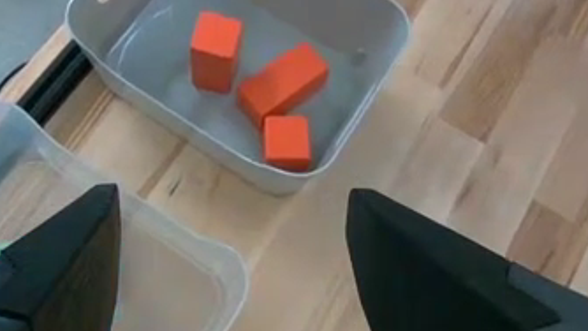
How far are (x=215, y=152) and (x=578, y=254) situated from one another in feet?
0.823

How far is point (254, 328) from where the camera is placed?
1.233 feet

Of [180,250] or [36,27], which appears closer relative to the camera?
[180,250]

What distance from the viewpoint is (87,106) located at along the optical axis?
0.406 meters

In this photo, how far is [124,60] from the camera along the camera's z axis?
0.417m

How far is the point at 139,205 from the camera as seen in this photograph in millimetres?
387

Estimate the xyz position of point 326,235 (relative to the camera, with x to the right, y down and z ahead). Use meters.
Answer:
(0.020, 0.046, 0.400)

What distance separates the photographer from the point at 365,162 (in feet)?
1.377

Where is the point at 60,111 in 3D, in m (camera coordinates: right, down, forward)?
(-0.174, -0.039, 0.402)

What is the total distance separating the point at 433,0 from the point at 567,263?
21.3 centimetres

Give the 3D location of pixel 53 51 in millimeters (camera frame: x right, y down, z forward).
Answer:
(-183, -86, 407)

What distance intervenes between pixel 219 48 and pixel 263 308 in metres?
0.172

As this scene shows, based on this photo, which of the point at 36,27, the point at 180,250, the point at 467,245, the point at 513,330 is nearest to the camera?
the point at 513,330

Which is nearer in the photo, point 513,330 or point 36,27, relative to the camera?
point 513,330

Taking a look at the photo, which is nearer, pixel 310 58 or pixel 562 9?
pixel 310 58

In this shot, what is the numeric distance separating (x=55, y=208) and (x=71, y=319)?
1.095 feet

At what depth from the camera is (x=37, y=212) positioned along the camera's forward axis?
37.6cm

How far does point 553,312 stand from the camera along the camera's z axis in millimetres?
69

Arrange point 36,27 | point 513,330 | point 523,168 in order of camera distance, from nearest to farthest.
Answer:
point 513,330
point 523,168
point 36,27

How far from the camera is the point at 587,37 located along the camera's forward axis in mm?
474

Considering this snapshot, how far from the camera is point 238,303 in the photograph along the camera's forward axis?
375mm

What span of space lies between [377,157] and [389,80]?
63mm

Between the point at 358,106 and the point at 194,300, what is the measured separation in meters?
0.180
